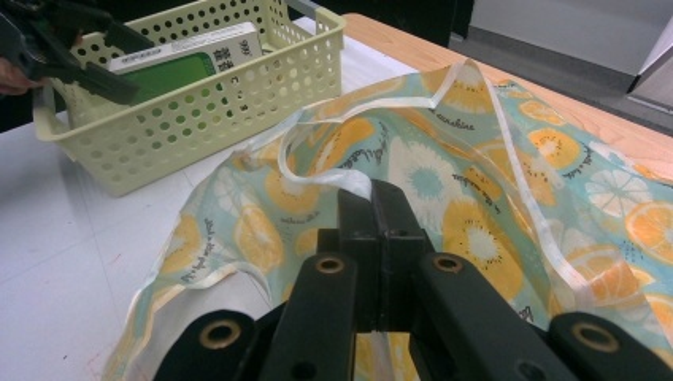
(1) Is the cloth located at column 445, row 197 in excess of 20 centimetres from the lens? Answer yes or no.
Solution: no
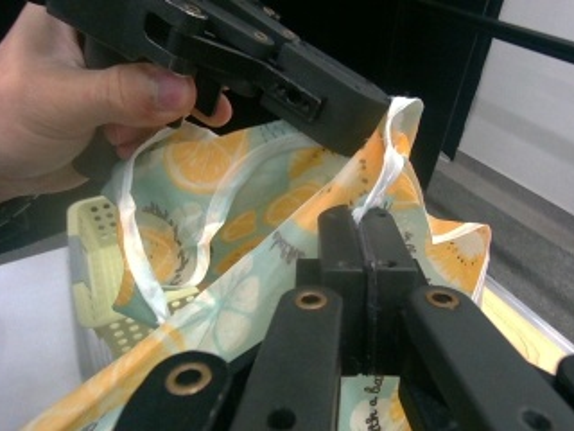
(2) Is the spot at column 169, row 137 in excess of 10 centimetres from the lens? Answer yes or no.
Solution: yes
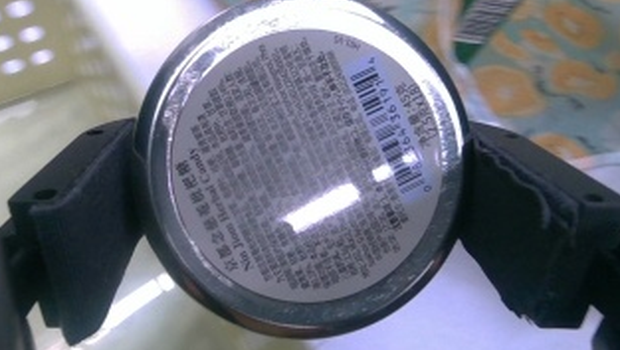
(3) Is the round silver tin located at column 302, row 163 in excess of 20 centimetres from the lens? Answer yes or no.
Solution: no
